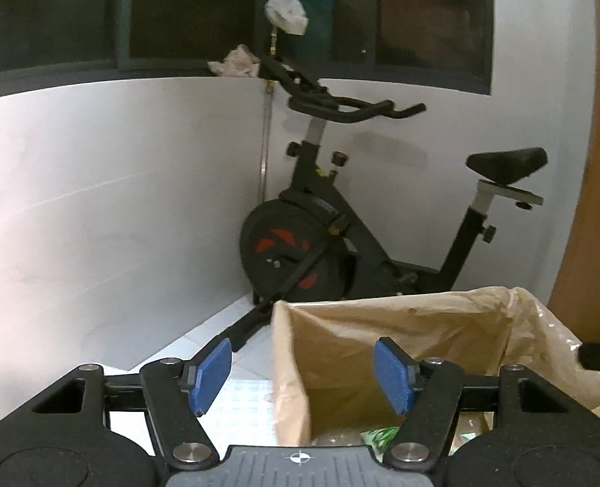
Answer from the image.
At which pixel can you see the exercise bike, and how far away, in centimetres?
(333, 243), 126 cm
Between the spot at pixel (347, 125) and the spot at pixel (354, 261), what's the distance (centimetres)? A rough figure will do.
The spot at pixel (354, 261) lies at a distance from the spot at pixel (347, 125) of about 55 cm.
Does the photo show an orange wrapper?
No.
